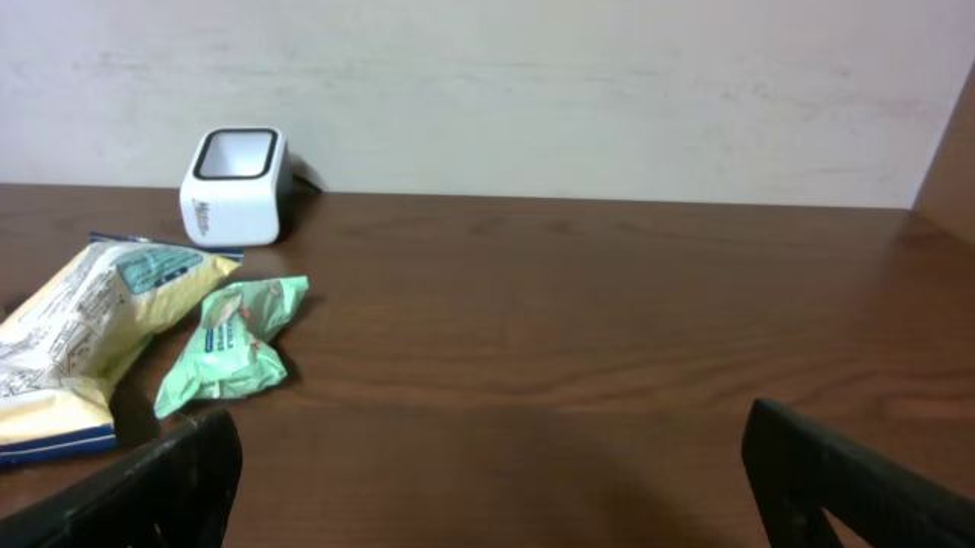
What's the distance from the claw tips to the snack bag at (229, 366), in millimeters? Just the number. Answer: 260
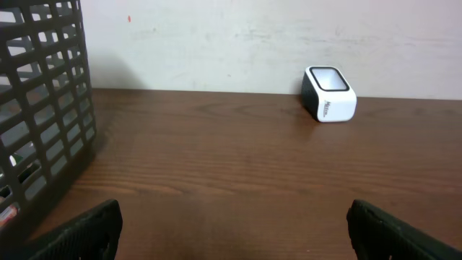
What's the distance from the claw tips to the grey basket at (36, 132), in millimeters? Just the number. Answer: 236
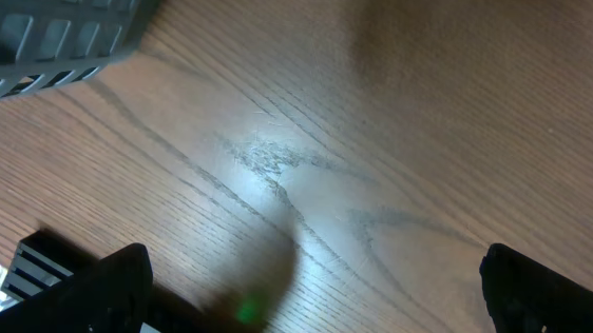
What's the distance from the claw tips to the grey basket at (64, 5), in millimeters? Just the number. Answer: 163
